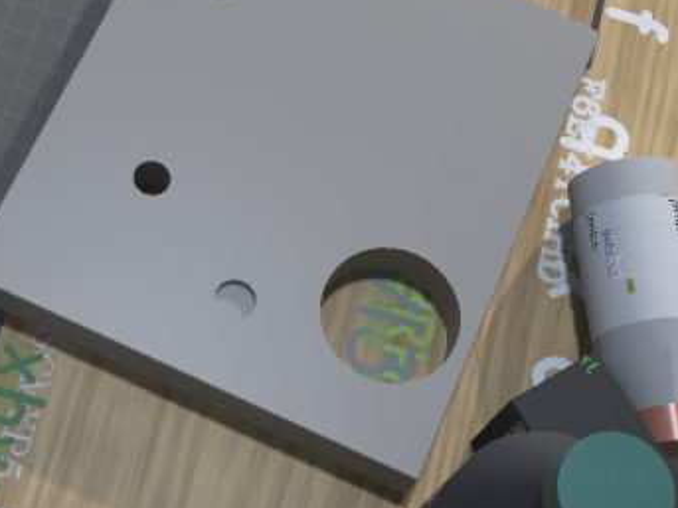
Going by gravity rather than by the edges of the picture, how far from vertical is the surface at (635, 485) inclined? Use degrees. 90
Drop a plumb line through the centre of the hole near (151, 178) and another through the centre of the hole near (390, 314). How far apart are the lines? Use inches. 3.9
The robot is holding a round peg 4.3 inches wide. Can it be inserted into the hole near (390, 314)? no
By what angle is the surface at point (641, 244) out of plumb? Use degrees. 72
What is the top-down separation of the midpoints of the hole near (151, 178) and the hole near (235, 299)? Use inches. 2.1
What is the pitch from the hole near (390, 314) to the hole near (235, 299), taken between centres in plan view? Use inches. 2.2
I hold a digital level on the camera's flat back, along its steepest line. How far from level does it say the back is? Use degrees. 23
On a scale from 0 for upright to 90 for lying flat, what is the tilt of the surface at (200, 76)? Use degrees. 90
